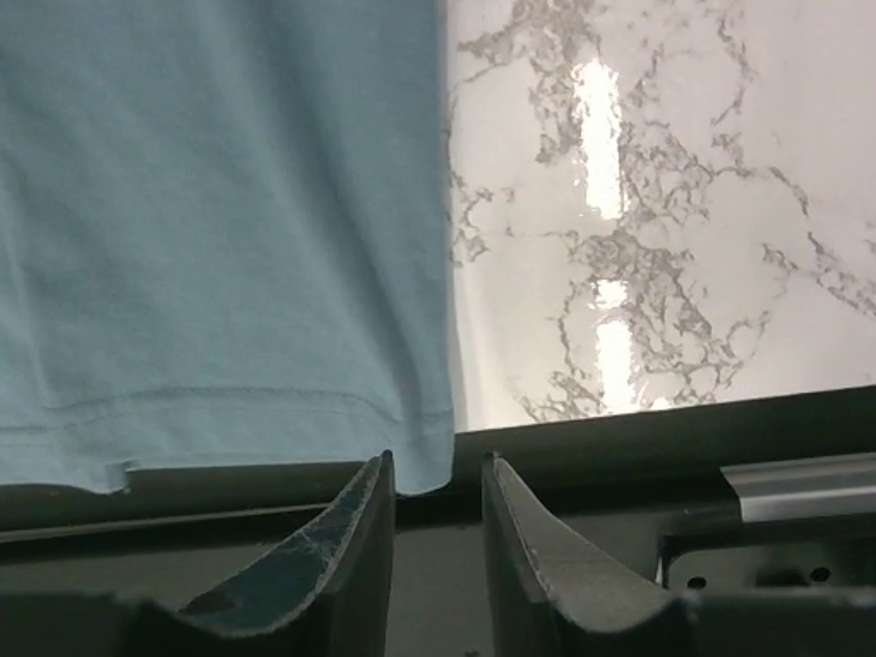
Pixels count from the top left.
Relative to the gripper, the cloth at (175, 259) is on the left.
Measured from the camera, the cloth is 0.202 m away.
